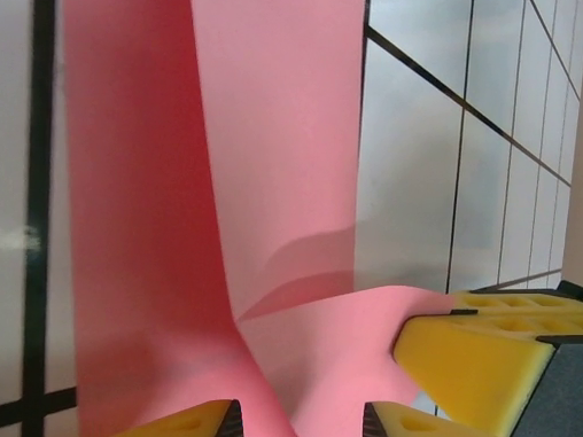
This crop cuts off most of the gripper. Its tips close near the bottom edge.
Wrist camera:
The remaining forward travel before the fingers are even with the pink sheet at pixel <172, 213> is 2.2 cm.
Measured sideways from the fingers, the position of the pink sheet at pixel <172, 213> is 2.8 cm left.
